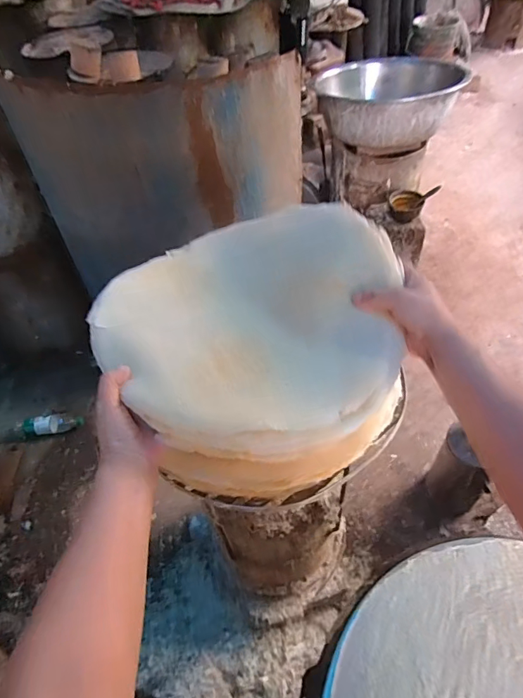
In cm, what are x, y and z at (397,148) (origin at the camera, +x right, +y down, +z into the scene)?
(50.6, -74.7, 165.7)

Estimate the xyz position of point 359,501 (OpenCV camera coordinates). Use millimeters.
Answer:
(305, 472, 1378)

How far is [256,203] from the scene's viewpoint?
4.306ft

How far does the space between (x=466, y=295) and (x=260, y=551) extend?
5.002 feet

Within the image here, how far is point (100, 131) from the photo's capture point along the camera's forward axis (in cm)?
108.8

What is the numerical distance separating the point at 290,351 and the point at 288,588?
75.7 cm

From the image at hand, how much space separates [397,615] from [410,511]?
98.0 centimetres

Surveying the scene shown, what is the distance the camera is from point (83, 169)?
3.963 feet

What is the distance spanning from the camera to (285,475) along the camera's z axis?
493mm

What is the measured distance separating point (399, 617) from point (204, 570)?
0.89 m

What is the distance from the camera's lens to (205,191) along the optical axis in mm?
1208

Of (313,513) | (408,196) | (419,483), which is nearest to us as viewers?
(313,513)

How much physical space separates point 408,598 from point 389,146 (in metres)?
1.58

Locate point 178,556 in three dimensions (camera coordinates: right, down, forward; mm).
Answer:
(-240, 603, 1303)

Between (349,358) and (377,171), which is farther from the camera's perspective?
(377,171)

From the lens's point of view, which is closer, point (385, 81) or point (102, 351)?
point (102, 351)

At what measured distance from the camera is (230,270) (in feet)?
1.88

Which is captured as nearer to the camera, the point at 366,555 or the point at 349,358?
the point at 349,358

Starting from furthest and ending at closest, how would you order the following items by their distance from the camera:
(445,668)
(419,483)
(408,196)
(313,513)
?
(408,196) > (419,483) > (313,513) > (445,668)

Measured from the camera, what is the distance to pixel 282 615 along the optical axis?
1.04 m

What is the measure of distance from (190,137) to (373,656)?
1102 millimetres

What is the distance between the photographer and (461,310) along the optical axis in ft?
6.08

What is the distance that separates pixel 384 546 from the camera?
1300mm
